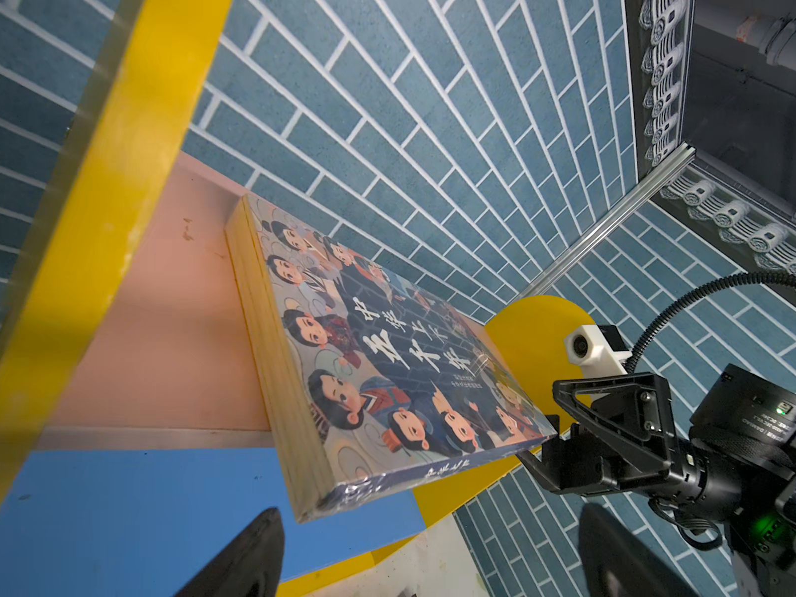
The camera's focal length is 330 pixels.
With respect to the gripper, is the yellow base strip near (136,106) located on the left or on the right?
left
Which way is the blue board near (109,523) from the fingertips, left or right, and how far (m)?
left by 0.27 m
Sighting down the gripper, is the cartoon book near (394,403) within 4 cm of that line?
yep
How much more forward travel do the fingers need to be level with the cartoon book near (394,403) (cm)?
7 cm
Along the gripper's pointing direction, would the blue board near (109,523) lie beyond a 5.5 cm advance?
yep
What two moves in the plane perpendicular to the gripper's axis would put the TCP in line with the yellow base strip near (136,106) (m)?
left by 0.06 m, up by 0.09 m
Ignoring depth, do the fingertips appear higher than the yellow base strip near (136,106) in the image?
nope
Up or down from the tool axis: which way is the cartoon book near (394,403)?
down
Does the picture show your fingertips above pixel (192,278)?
nope
